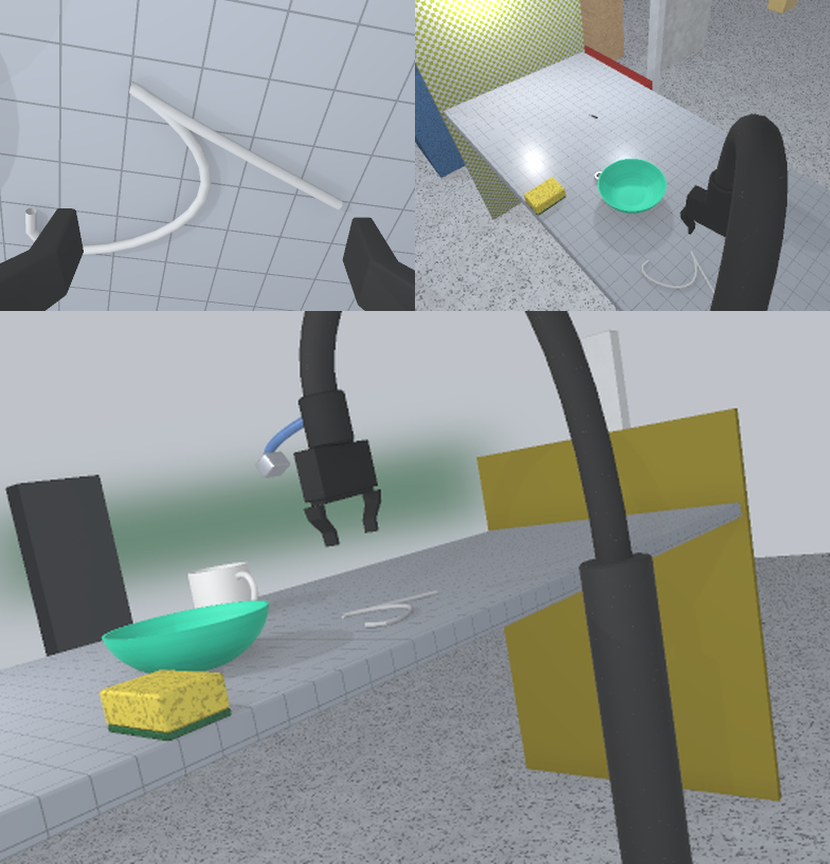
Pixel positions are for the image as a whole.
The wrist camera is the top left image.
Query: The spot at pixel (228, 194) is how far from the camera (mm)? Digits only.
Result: 255
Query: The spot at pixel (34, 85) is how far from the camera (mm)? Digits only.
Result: 215
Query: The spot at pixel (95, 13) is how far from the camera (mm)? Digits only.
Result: 196
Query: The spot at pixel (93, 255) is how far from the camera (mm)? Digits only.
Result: 281
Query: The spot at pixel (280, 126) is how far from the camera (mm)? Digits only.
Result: 230
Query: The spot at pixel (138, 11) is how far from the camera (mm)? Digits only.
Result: 196
